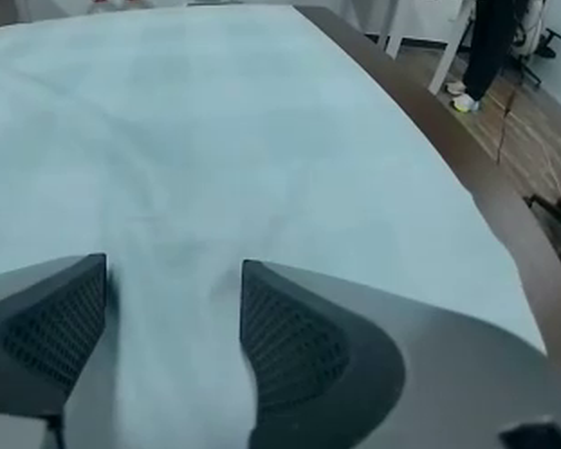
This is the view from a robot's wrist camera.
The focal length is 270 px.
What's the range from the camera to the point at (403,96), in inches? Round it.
The point at (403,96) sits about 9 in away.
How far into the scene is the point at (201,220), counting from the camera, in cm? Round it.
Approximately 13 cm.
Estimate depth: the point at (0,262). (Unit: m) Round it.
That's 0.09 m.
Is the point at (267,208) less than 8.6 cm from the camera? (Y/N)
N
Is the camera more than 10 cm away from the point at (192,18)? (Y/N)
Y
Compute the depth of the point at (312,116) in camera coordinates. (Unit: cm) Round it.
Depth: 19 cm.
